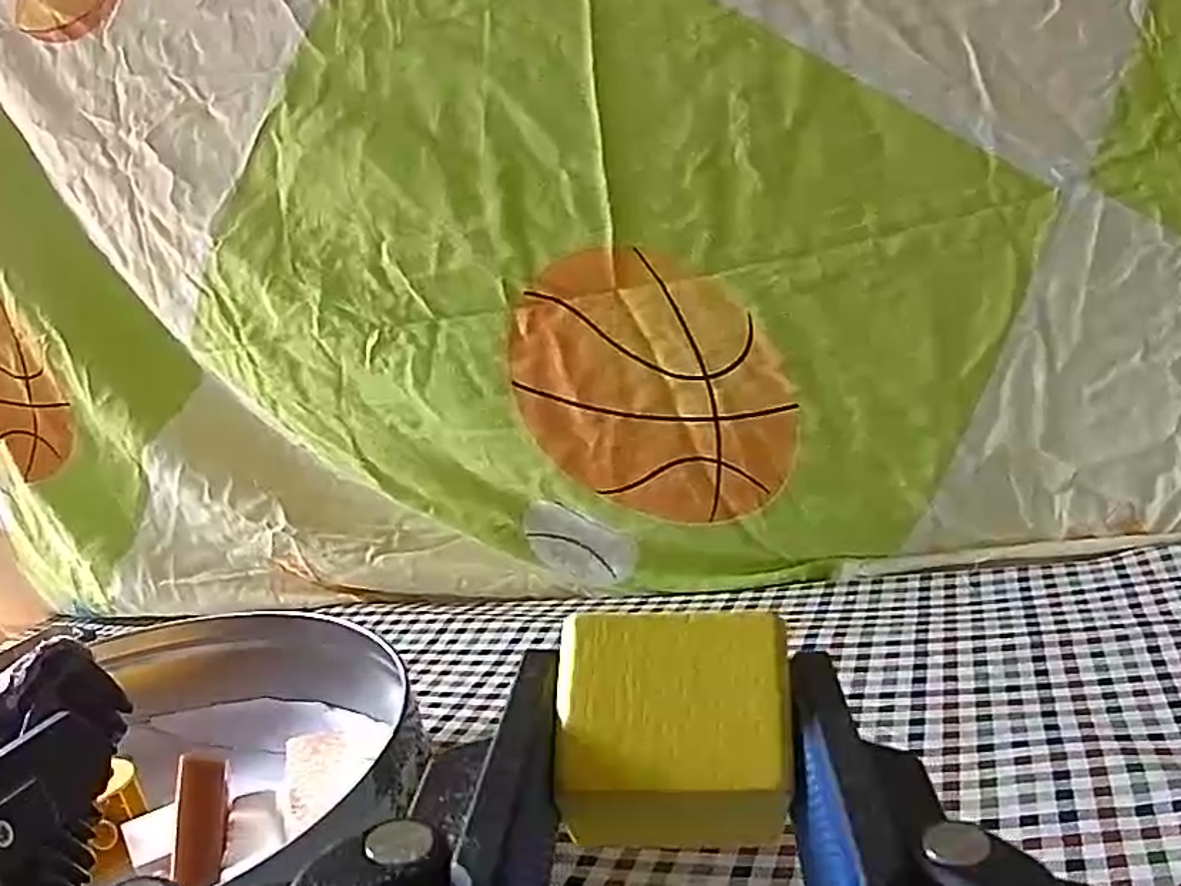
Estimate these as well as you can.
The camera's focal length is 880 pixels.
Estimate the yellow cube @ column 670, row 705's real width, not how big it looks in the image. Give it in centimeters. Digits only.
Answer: 2.8
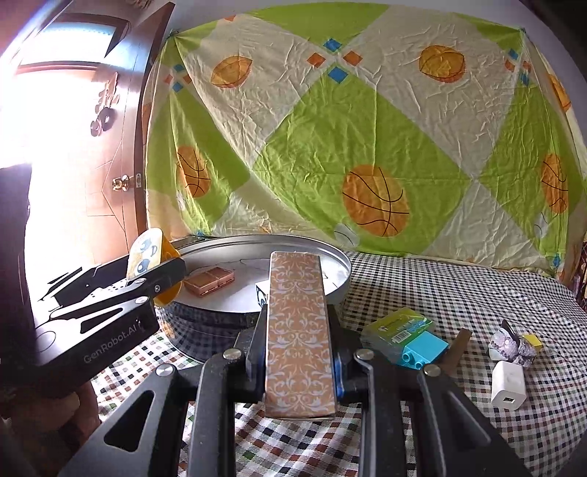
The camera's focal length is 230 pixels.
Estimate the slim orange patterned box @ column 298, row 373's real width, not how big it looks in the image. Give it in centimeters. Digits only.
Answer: 2.4
